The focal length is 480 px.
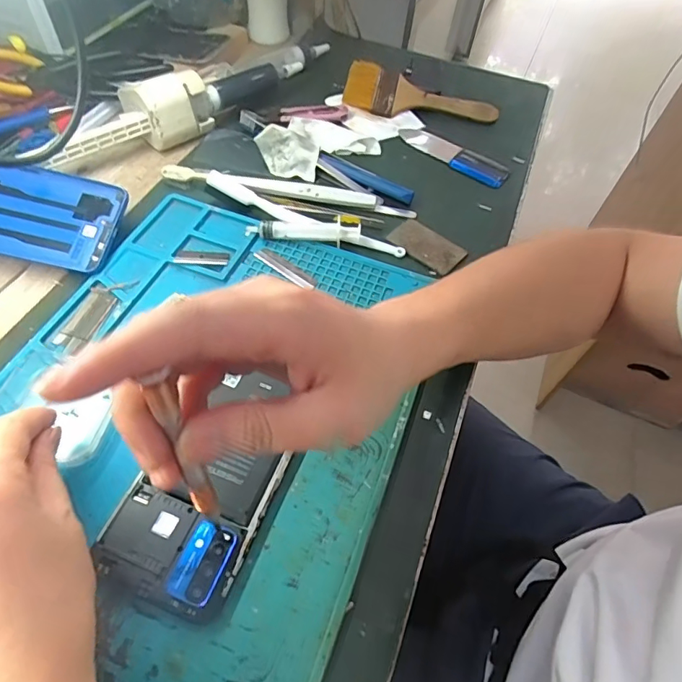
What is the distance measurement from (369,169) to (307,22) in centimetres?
29.2

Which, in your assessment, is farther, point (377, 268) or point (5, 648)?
point (377, 268)

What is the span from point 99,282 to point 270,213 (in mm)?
142

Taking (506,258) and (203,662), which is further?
(506,258)

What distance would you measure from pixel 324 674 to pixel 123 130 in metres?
0.430

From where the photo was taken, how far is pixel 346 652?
9.14 inches

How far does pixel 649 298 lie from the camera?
31.9 centimetres

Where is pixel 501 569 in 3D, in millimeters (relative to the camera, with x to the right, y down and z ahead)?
(148, 210, 439)

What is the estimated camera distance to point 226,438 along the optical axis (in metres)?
0.174

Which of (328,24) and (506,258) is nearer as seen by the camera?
(506,258)

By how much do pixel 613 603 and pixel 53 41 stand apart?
700mm

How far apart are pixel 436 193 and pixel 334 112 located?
147 mm

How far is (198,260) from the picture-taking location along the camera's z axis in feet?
1.192

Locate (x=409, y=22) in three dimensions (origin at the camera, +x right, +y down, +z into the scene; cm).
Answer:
(19.2, -89.3, 132.9)

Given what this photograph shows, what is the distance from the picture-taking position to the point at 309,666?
22.6cm

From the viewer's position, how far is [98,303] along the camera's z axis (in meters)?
0.335

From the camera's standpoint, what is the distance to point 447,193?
43.8 cm

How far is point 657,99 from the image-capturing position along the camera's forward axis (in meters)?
0.953

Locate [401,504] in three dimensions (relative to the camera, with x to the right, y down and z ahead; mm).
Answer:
(35, 94, 274)

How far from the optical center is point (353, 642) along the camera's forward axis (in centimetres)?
23.5

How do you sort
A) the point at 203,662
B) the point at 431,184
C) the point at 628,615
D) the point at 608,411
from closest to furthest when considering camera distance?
the point at 203,662 < the point at 628,615 < the point at 431,184 < the point at 608,411

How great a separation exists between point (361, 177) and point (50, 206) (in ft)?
0.831

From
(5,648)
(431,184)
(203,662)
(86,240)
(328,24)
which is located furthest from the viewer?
(328,24)
